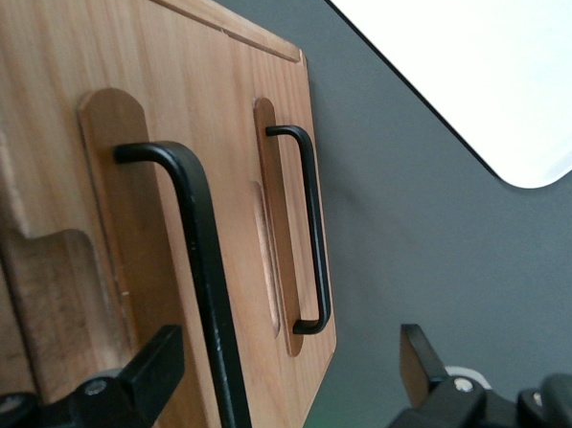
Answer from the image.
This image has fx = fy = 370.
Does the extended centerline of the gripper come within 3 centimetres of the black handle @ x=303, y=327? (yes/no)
No
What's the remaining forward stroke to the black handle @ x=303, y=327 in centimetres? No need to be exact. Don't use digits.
Fourteen centimetres
